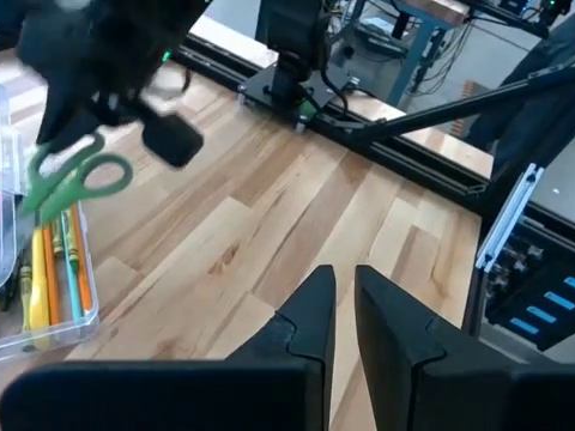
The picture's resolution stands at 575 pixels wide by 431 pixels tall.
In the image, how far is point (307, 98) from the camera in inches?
23.93

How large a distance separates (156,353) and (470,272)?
384 mm

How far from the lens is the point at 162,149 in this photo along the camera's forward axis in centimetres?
31.9

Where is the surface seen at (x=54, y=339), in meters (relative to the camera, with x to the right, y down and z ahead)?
(-0.195, 0.104, 0.336)

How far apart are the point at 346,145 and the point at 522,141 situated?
24.8 cm

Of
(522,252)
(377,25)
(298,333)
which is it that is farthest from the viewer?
(377,25)

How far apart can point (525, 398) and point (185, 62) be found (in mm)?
709

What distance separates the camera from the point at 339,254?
0.463 metres

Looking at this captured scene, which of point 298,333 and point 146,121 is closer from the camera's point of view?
point 298,333

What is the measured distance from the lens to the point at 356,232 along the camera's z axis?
1.613 ft

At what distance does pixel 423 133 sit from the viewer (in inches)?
27.15

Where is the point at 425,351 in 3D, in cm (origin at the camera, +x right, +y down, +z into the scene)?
(2.2, 2.2, 6.0)

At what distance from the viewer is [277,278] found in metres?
0.423

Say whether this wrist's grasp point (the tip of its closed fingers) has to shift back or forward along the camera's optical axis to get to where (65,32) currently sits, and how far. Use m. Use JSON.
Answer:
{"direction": "forward", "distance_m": 0.162}

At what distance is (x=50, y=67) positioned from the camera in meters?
0.282

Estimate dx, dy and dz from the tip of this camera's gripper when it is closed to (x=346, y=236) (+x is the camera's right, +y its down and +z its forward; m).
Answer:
(0.058, 0.006, 0.376)

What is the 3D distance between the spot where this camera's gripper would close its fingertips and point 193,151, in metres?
0.247

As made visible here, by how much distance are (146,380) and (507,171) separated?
0.577 metres

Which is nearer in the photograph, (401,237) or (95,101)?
(95,101)

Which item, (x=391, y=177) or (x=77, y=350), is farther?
(x=391, y=177)

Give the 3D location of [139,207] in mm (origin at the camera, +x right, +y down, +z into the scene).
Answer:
(-166, -9, 448)

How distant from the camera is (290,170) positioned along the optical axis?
1.789ft

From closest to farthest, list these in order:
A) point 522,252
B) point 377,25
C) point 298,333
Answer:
point 298,333 → point 522,252 → point 377,25

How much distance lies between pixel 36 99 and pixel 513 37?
3678mm

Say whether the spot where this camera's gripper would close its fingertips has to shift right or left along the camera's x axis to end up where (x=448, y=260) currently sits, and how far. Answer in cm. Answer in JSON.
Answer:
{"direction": "right", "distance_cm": 19.5}

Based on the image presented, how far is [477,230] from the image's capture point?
548mm

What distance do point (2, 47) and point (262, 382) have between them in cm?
72.8
